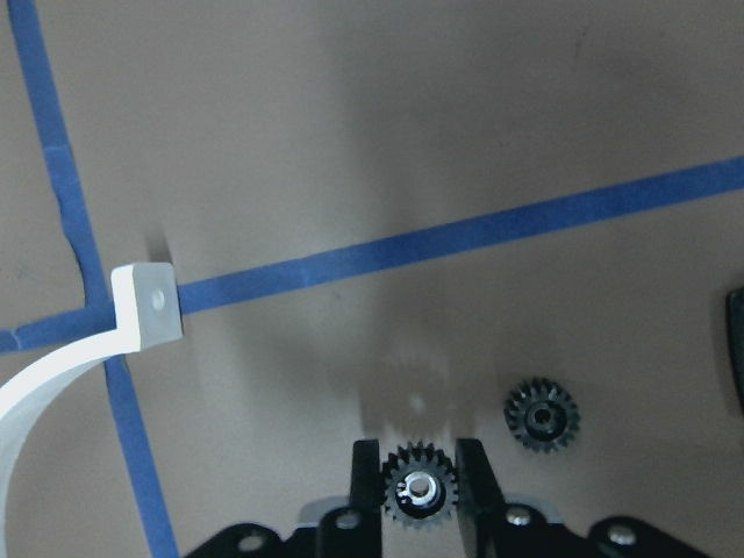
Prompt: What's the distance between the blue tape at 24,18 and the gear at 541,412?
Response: approx. 20.8 centimetres

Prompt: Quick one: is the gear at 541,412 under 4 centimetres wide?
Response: yes

